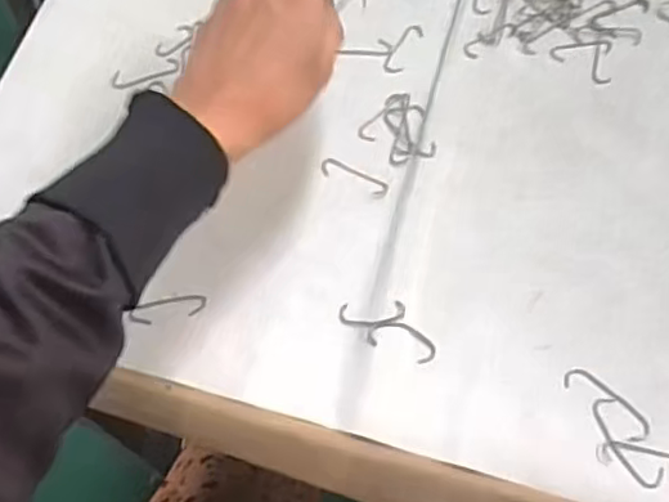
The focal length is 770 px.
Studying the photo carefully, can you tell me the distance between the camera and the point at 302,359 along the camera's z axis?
0.41m

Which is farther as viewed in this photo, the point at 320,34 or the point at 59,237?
the point at 320,34

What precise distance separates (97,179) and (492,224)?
0.22m

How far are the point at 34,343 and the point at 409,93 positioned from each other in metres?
0.28

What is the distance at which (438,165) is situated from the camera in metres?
0.46

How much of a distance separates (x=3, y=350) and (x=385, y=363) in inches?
8.08

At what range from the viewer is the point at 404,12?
49.9cm

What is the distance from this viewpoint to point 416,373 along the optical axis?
411 millimetres

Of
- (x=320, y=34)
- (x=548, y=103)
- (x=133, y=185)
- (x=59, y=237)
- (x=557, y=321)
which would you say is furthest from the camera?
(x=548, y=103)

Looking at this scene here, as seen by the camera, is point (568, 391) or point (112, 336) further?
point (568, 391)

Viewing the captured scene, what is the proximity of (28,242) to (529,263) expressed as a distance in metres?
0.27

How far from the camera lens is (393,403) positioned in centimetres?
40.3

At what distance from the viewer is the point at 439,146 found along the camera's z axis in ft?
1.52

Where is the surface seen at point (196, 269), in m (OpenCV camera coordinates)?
(-0.077, 0.010, 0.425)

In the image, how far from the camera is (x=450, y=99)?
18.77 inches

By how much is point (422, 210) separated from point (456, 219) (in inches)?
0.78

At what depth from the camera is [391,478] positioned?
1.315 feet

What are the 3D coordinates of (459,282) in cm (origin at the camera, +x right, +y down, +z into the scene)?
(7.0, 1.8, 42.9)

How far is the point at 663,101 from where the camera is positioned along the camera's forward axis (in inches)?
19.11

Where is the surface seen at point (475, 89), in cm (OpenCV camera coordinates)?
(8.8, -10.1, 48.2)

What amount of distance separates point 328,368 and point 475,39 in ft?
0.77

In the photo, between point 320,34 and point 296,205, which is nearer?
point 320,34

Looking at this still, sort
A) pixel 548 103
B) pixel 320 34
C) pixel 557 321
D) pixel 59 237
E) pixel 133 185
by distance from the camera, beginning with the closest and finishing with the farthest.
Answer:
pixel 59 237, pixel 133 185, pixel 320 34, pixel 557 321, pixel 548 103
